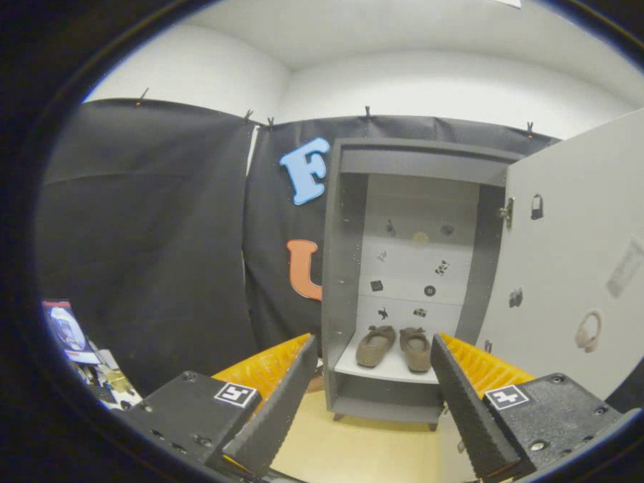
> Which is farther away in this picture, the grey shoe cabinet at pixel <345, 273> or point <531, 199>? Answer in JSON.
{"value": "grey shoe cabinet at pixel <345, 273>"}
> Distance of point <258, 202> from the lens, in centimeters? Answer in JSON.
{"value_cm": 112.8}
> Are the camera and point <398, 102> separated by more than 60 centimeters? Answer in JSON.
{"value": true}
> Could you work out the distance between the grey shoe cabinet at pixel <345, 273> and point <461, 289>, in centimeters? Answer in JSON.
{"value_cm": 38.4}
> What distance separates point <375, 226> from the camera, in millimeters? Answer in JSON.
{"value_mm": 734}
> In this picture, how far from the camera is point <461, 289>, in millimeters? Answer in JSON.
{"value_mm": 627}
